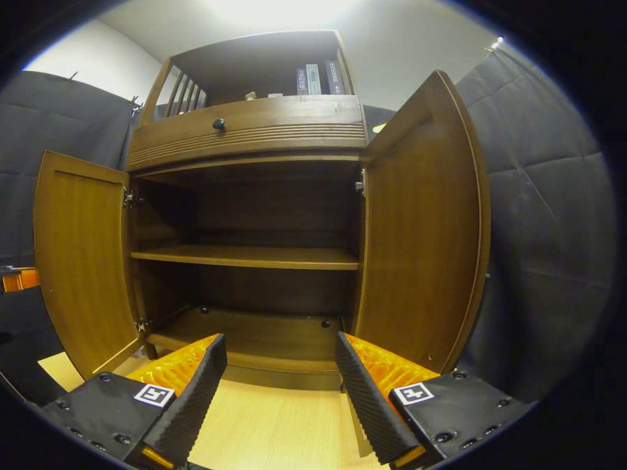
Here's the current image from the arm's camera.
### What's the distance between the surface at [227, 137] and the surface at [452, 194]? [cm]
The surface at [452, 194] lies at a distance from the surface at [227, 137] of about 40.8 cm.

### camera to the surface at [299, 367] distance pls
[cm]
Seen from the camera, the surface at [299, 367] lies at a depth of 43.8 cm.

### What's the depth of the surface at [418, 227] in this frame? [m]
The distance between the lens and the surface at [418, 227] is 0.206 m.

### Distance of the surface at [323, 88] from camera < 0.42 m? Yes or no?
No

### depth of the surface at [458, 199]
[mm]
The range from the camera to the surface at [458, 199] is 137 mm.

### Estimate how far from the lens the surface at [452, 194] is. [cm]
In this image, the depth of the surface at [452, 194] is roughly 14.5 cm.

